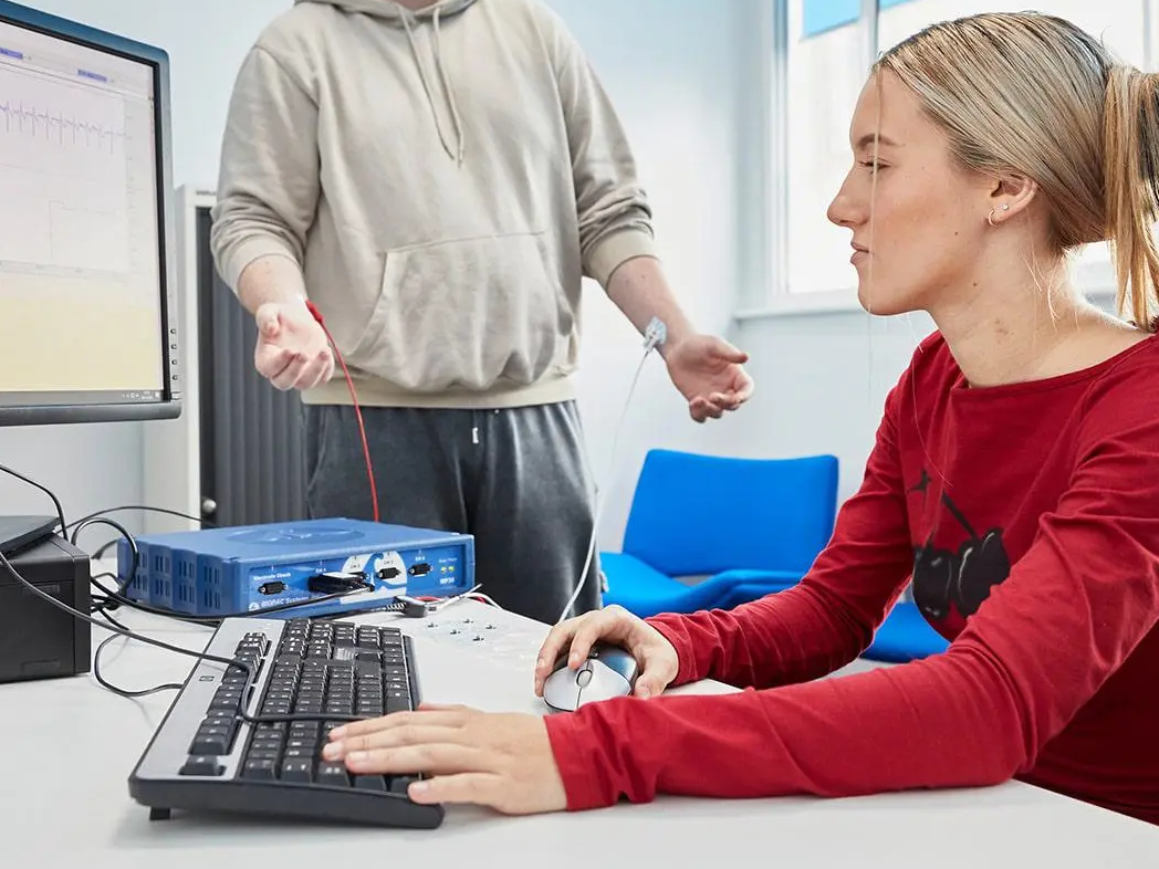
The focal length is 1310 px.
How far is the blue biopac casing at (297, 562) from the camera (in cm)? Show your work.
Endpoints: (118, 571), (475, 564)
Physical size: about 33.9 cm
Size in pixels = sqrt((475 - 118)^2 + (571 - 564)^2) = 357 px
Distance = focal length * physical size / size in pixels = 1310 * 33.9 / 357 = 124.4 cm
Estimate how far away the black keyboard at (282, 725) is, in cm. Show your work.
Endpoints: (130, 795), (438, 807)
Physical size: about 17.2 cm
Size in pixels = sqrt((438 - 130)^2 + (807 - 795)^2) = 308 px
Distance = focal length * physical size / size in pixels = 1310 * 17.2 / 308 = 73.2 cm
